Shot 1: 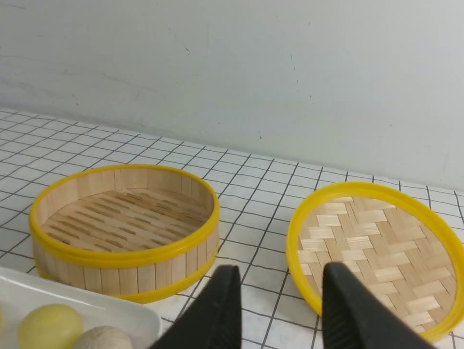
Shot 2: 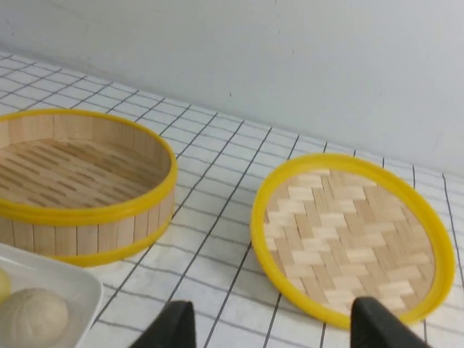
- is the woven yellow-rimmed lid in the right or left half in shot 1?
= right
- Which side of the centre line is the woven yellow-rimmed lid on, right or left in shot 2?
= right
